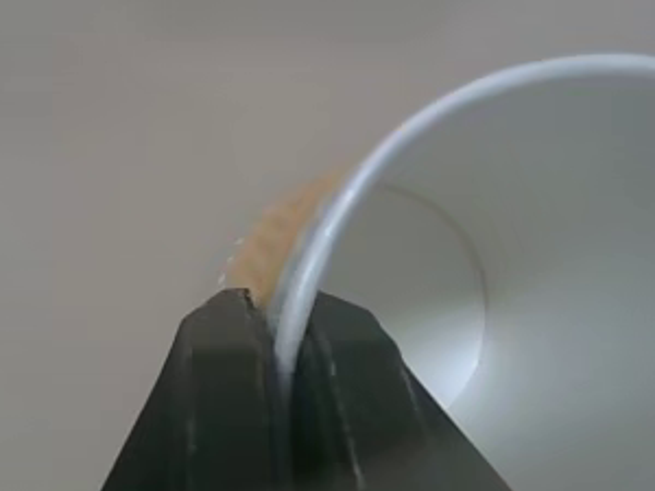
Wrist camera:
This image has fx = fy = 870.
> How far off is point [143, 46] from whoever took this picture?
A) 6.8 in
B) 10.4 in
A) 6.8 in
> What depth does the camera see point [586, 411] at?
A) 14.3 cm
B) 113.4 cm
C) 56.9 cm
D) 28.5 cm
A) 14.3 cm
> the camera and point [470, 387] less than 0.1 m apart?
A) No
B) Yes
A) No
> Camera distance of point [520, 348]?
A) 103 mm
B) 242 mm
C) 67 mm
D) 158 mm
D) 158 mm
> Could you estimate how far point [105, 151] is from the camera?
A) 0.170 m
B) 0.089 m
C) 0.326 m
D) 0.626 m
A) 0.170 m
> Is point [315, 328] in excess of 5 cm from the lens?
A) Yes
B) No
A) Yes
